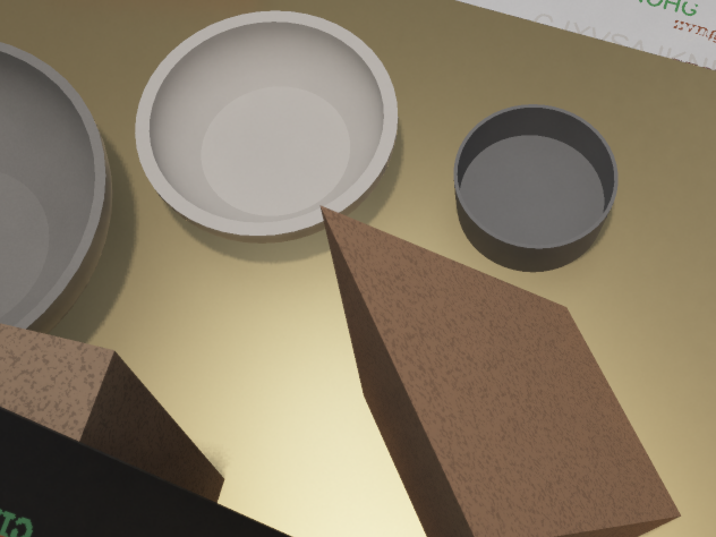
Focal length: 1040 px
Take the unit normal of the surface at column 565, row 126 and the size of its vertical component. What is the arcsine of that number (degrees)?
3°
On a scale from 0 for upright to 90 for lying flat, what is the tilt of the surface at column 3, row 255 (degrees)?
90°
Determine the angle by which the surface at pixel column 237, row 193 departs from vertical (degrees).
90°
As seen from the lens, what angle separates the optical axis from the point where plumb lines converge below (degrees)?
24°
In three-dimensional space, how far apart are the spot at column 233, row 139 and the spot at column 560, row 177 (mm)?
115 millimeters
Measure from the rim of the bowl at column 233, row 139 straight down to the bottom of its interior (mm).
21 millimeters
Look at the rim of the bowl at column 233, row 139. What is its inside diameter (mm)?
78 millimeters
